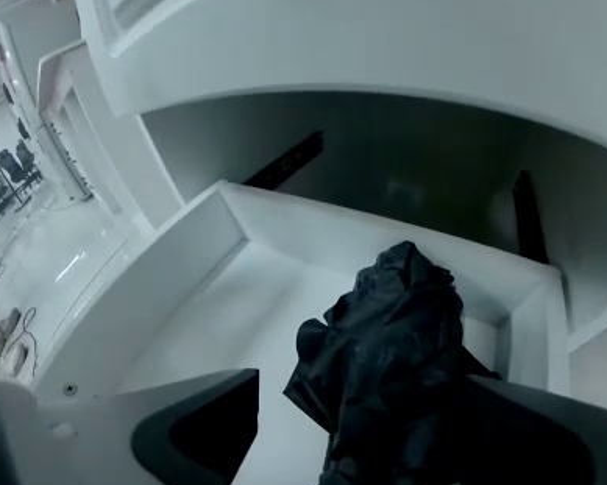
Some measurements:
Query: how far the spot at pixel (192,250) from the open white drawer at (189,267)
I need it in centimetres.
Result: 1.9 centimeters
Query: Which sits closer to the camera, the spot at pixel (442,212) or the open white drawer at (189,267), in this frame?
Result: the open white drawer at (189,267)
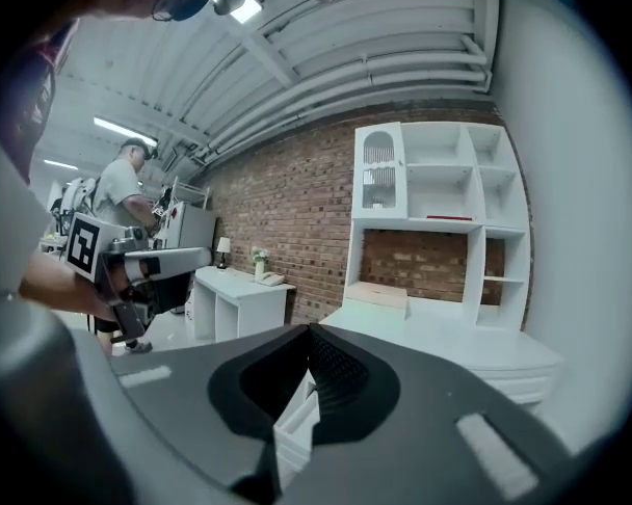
Query: how far the desk at (233,290) from the spot at pixel (292,286)
I need it in centimetres.
Result: 54.3 centimeters
Query: Which sits closer to the camera, the desk at (233,290) or the spot at pixel (319,198), in this frame?
Result: the desk at (233,290)
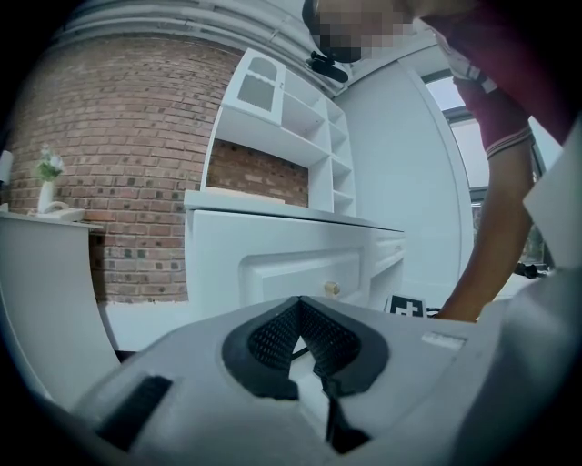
Query: how far the brass knob at (332,289) from the spot at pixel (262,277)
I need it in centimetres.
Result: 12.3 centimeters
Query: Which sits closer to the camera, the brass knob at (332,289) or the spot at pixel (215,184), in this frame?
Result: the brass knob at (332,289)
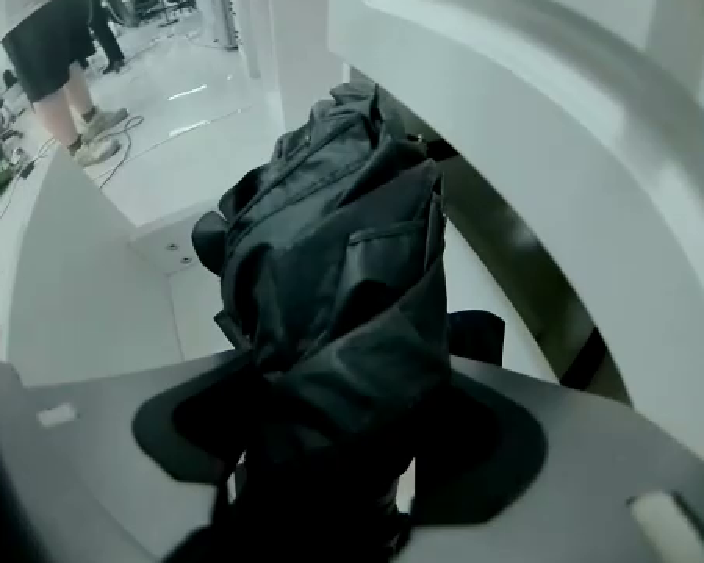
Query: how far the folded black umbrella at (338,252) from the spot at pixel (227,58)
I need it in centimetres.
Result: 205.1 centimeters
Query: Which sits closer to the camera, the spot at pixel (257,269) or the spot at pixel (143,175), in this frame?
Result: the spot at pixel (257,269)
